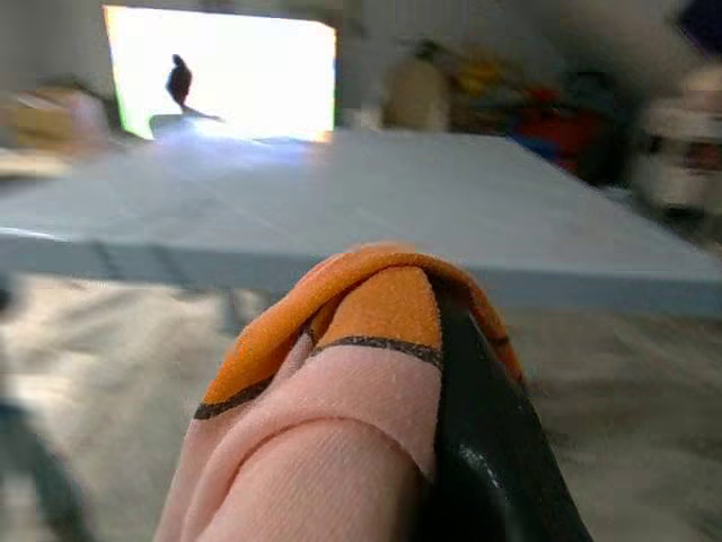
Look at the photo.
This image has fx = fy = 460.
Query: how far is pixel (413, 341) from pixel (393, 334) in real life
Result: 0.3 centimetres
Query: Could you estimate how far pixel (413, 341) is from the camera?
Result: 6.2 centimetres
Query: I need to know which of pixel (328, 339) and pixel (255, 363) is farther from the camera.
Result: pixel (255, 363)
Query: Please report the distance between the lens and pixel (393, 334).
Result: 6.3 centimetres
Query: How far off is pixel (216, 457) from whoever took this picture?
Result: 6.5 centimetres
